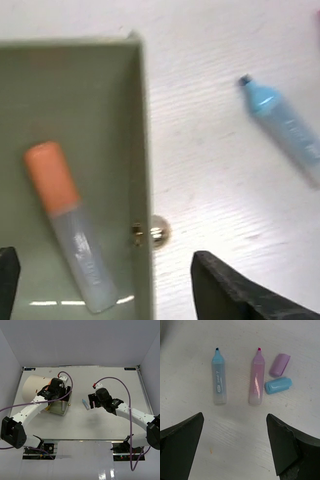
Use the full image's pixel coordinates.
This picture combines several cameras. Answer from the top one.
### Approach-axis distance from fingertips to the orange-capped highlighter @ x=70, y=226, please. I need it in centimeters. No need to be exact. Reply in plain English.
Only counting the approach direction, the orange-capped highlighter @ x=70, y=226 is forward of the fingertip plane by 8 cm.

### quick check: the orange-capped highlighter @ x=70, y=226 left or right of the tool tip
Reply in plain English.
Relative to my fingers, the orange-capped highlighter @ x=70, y=226 is on my left.

